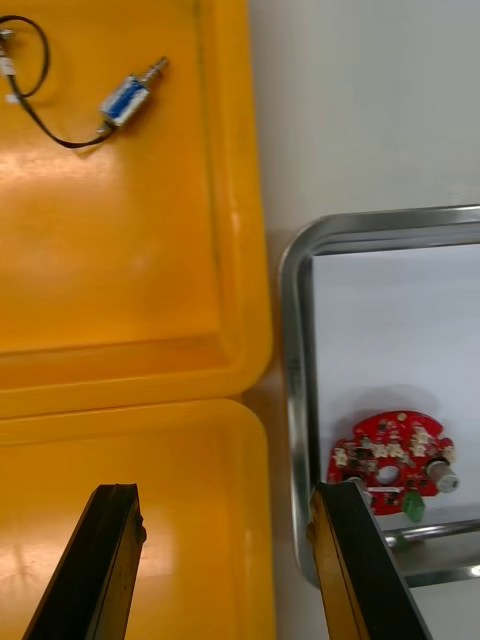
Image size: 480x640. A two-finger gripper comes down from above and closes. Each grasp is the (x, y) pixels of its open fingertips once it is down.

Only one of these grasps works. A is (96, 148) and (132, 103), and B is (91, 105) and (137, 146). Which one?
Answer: B

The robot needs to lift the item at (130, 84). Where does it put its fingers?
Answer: [[106, 83], [155, 126]]

